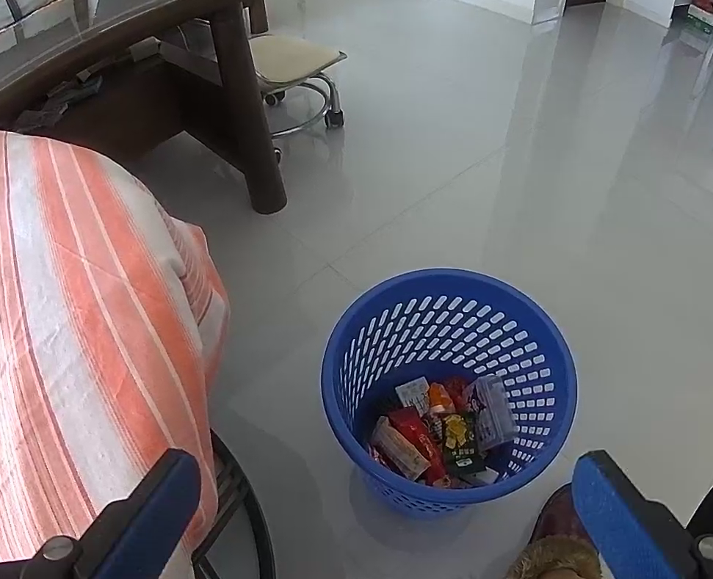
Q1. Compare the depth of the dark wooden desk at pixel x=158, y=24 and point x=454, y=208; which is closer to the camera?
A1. The closer one is the dark wooden desk at pixel x=158, y=24.

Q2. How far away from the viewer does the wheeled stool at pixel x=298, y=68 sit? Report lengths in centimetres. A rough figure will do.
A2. Its depth is about 89 centimetres.

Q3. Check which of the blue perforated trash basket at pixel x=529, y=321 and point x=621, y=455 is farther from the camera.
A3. That would be point x=621, y=455.

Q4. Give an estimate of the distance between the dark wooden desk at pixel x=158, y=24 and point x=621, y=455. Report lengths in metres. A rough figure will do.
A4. That's roughly 0.94 metres.

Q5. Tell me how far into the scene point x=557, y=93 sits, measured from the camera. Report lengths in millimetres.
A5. Close to 1286 millimetres.

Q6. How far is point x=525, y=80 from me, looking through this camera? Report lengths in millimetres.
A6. 1336 millimetres, roughly.

